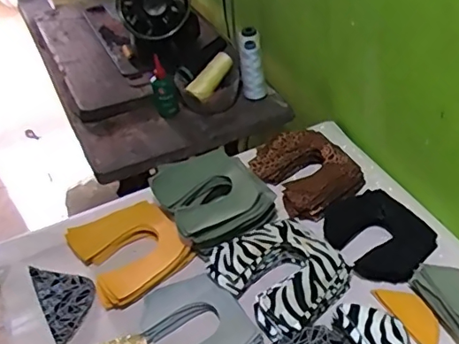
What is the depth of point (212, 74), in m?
1.00
